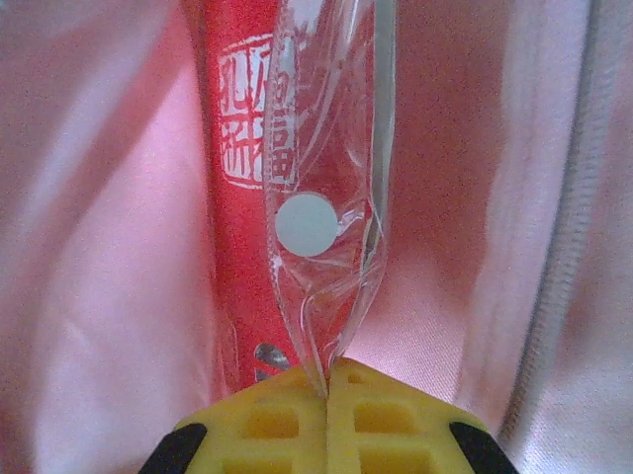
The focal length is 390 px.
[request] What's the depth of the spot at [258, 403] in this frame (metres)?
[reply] about 0.072 metres
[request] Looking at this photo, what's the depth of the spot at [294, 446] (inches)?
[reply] about 2.3 inches
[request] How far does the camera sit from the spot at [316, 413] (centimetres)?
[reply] about 6.8 centimetres
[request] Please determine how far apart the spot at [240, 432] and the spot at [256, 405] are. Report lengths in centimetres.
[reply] about 0.6 centimetres
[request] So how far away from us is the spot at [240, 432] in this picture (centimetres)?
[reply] about 6.6 centimetres
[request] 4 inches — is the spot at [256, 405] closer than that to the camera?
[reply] yes
